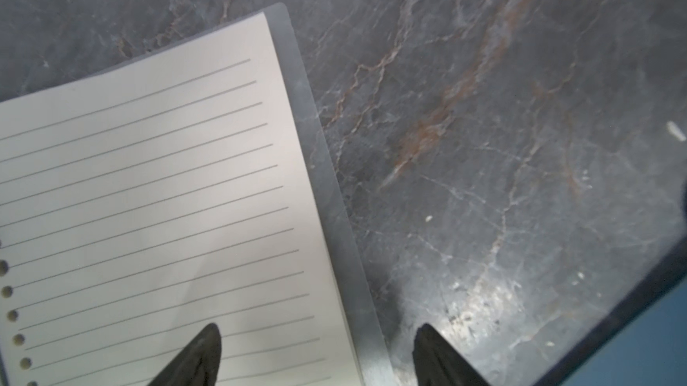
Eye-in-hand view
My fingers vs the cream lined top page: how far apart, left to right, in centimetres? Roughly is fine. Say it as you would aloud.
seven centimetres to the left
My camera shows the cream lined top page; should I move up or down in this frame to point straight at it?
up
how far away is the cream lined top page from the camera in this shot
(Unit: centimetres) Roughly is fine. Say it as you would aloud.
eleven centimetres
